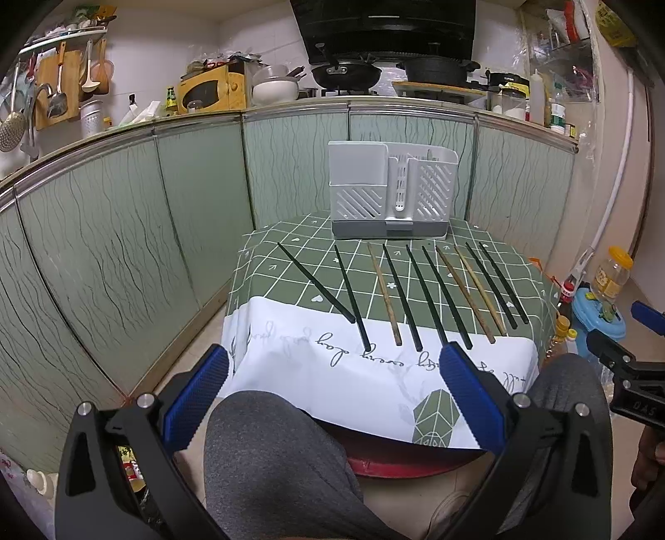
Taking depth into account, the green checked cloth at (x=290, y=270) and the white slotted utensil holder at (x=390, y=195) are 22.8 cm apart.
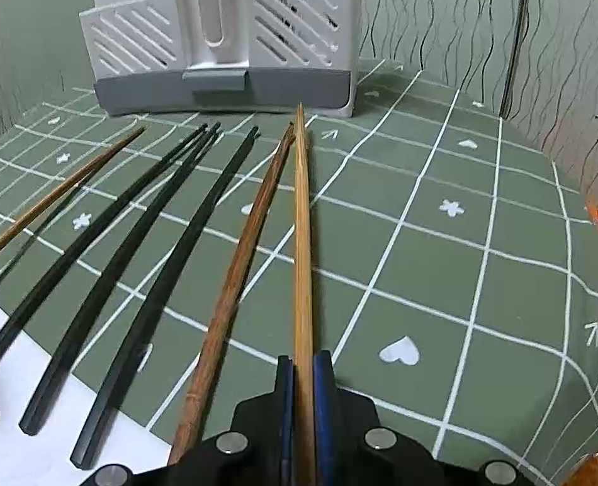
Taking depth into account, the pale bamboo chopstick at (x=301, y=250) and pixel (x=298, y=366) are 6.0 cm apart.
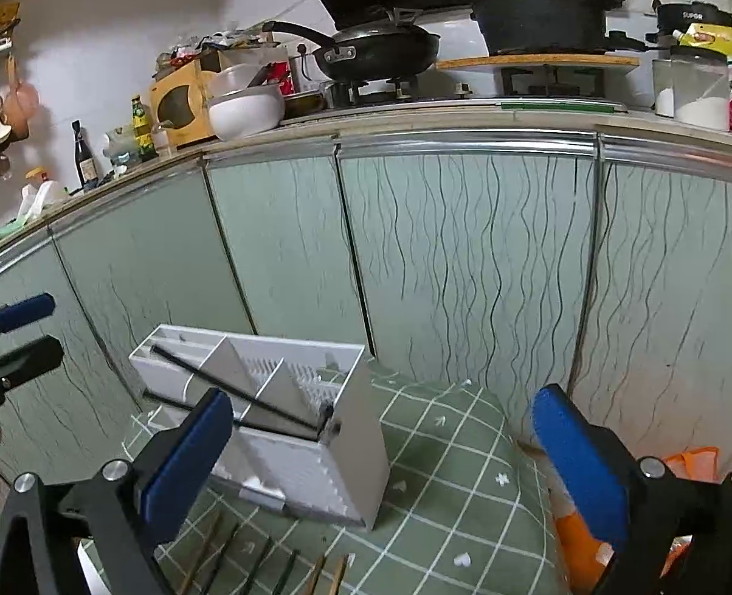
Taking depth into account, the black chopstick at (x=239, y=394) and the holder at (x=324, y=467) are 8.5 cm apart.
